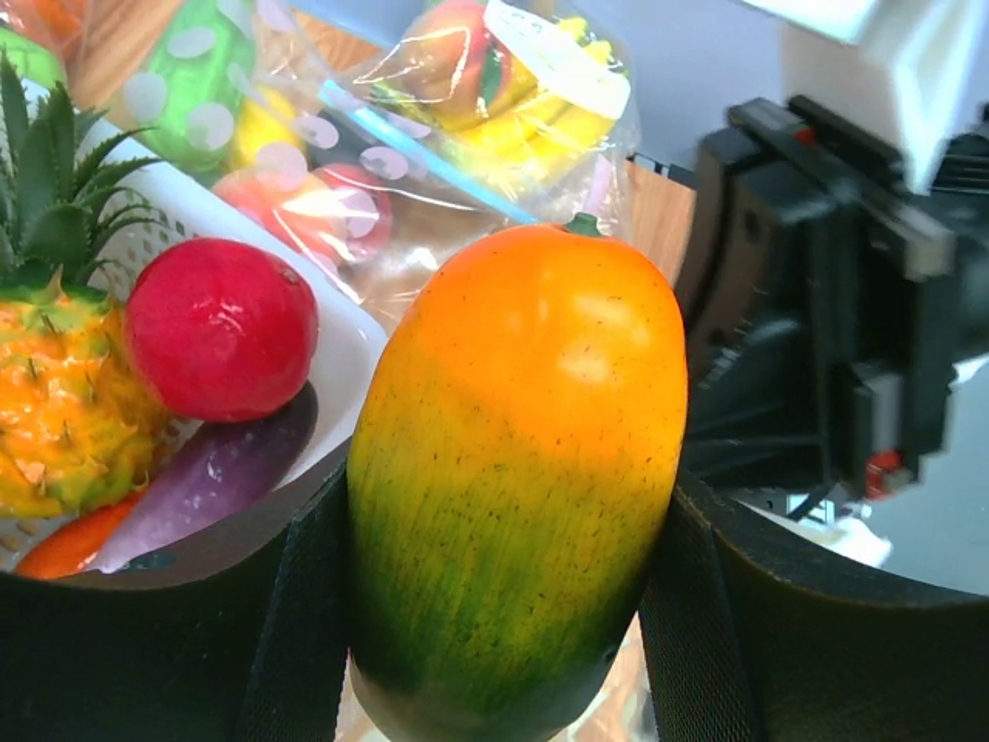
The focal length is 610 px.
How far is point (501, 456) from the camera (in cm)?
9.1
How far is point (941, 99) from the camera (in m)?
0.117
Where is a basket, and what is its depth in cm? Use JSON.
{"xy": [351, 339], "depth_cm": 28.3}
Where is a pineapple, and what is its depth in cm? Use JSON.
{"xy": [81, 421], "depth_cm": 24.0}
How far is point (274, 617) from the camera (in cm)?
8.4
